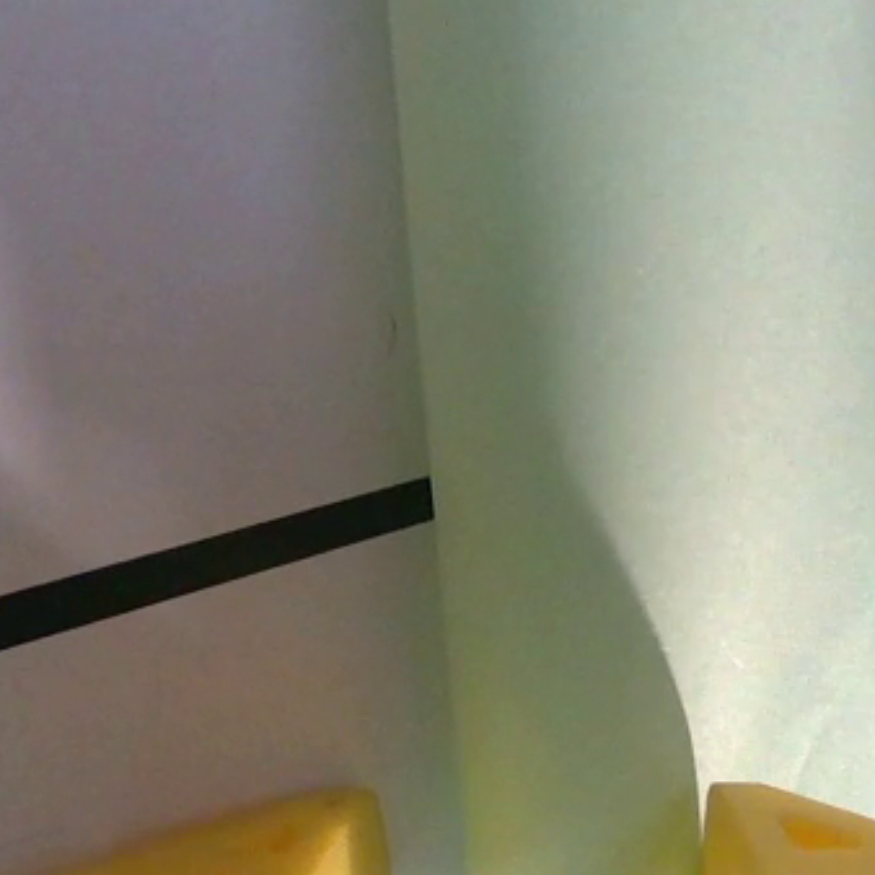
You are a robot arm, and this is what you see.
1. Could you estimate how far the pale green paper @ (713,68) is from the camera?
A) 57 mm B) 99 mm
B
2. How far do the fingertips need to slide left or right to match up with the pale green paper @ (713,68)?
17 mm right
3. In the gripper's frame, what's the up/down move from the current aim to the pale green paper @ (713,68)?
A) 62 mm up B) 62 mm down
A
